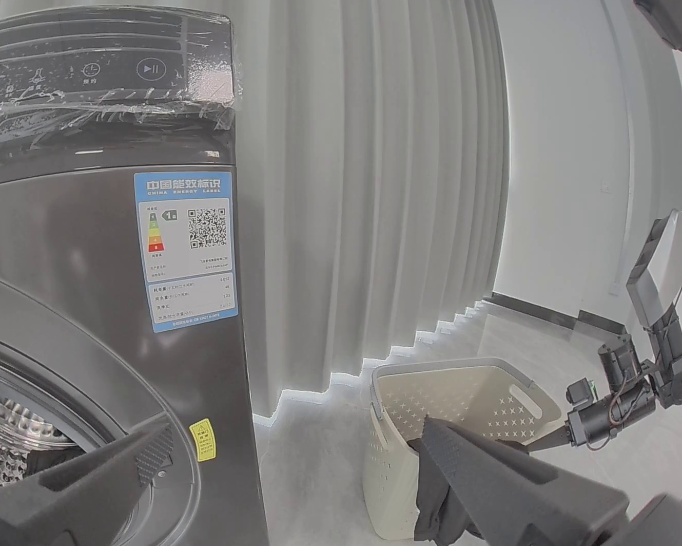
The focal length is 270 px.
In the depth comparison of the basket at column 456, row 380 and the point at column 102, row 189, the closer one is the point at column 102, row 189.
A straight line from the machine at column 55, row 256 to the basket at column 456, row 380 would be 0.746 m long.
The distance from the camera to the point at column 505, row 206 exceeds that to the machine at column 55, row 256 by 1.816 m.
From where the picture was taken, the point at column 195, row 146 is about 0.149 m away.
